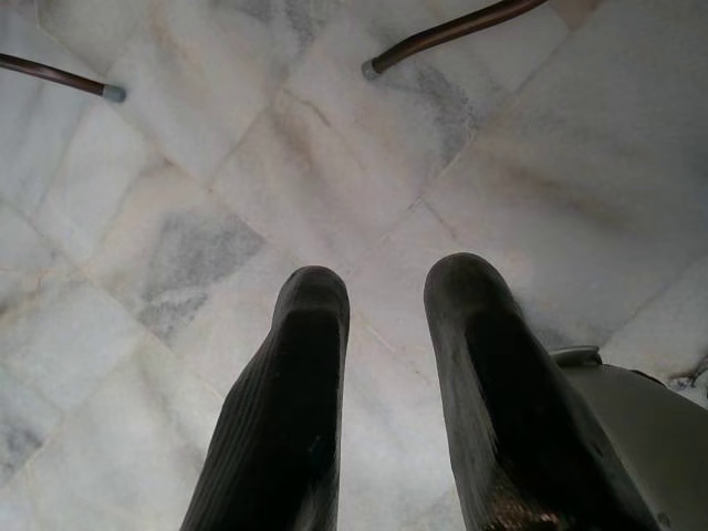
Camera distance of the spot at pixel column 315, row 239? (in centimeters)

The camera is 66.6 cm from the spot at pixel column 315, row 239.

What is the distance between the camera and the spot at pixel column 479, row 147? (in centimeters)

The camera is 61.5 cm from the spot at pixel column 479, row 147.

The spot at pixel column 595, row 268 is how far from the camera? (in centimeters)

58.6 cm.

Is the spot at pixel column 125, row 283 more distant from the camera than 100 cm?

nope

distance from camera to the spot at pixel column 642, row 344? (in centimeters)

I'd say 57.4 cm.

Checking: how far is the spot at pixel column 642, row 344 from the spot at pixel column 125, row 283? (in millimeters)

Somewhere around 772 mm.

